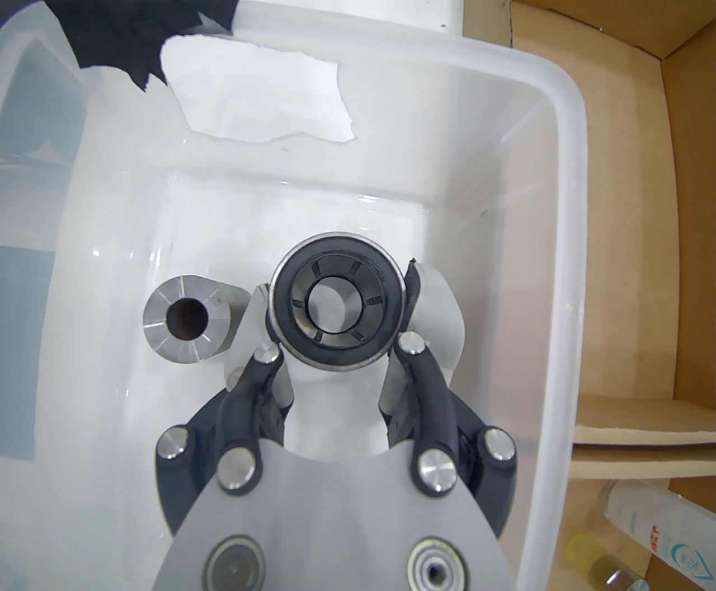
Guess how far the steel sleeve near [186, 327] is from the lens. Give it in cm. approx. 11.9 centimeters
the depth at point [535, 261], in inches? approx. 3.5 inches
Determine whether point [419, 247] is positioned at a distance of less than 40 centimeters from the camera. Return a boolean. true
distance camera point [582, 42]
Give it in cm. approx. 19.7 centimeters
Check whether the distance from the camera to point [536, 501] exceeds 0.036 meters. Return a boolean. true
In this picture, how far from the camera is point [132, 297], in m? approx. 0.157 meters
